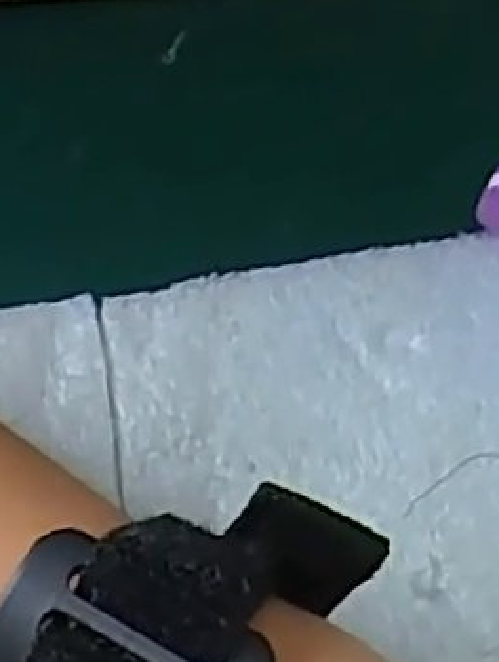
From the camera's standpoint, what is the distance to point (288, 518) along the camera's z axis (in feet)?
0.554

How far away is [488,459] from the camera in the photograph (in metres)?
0.226

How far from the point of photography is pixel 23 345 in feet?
0.782

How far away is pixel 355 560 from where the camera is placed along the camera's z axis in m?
0.171

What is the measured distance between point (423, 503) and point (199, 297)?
64mm

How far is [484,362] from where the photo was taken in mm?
240

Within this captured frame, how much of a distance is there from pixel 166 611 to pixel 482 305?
0.129 metres

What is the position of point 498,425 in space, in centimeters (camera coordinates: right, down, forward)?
(4.9, 1.9, 23.0)

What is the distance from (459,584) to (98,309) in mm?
93

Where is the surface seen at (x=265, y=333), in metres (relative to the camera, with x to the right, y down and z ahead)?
(0.003, 0.001, 0.241)

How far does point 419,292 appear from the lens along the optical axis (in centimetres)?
25.0

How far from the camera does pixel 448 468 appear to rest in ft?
0.738

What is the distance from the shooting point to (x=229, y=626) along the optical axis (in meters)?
0.141

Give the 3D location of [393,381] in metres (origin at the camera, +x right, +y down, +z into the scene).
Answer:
(0.029, 0.011, 0.237)

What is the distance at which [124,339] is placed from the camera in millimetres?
241

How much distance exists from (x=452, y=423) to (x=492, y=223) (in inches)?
1.91
